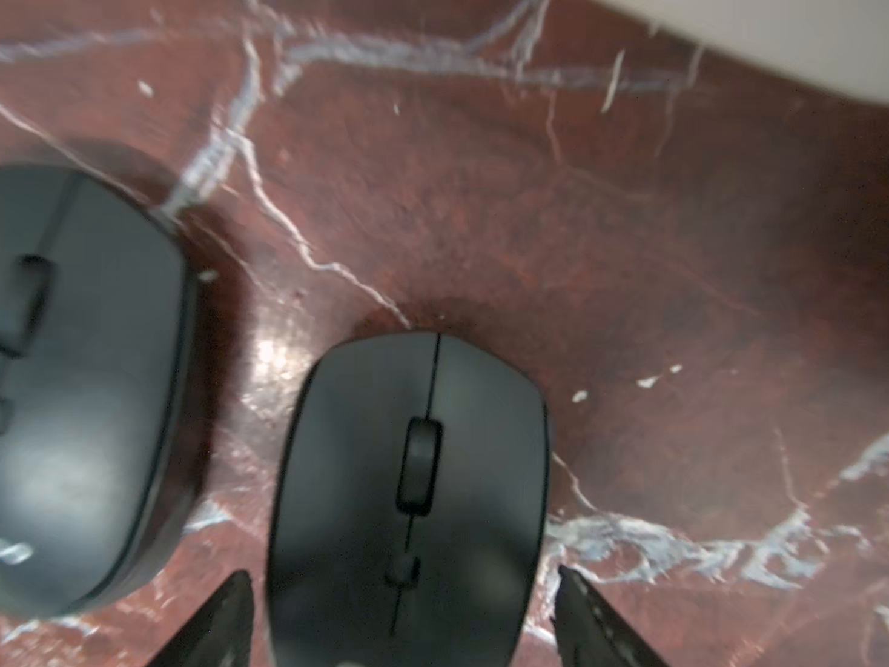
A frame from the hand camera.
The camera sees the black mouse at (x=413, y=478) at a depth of 8.1 centimetres.
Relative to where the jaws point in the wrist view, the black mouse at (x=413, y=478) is 3.2 centimetres up.
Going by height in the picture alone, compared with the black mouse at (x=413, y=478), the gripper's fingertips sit lower.
